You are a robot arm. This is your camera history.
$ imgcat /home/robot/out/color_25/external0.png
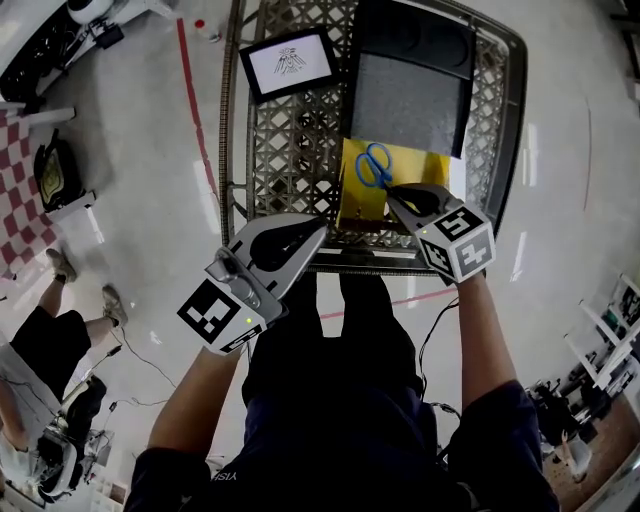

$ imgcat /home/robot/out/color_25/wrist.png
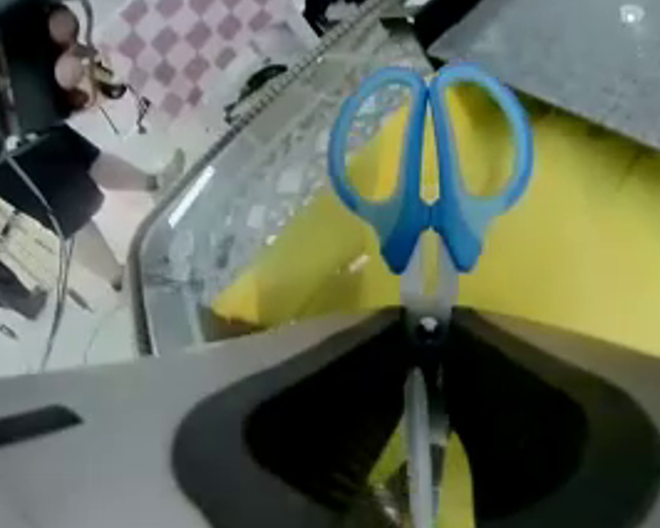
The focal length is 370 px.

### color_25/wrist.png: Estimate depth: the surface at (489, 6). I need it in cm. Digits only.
13.0

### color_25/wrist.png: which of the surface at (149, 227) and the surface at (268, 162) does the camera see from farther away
surface at (149, 227)

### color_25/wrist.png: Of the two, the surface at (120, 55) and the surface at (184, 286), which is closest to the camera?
surface at (184, 286)

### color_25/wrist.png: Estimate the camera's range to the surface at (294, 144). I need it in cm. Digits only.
30.8

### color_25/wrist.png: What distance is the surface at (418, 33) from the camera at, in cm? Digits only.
13.9

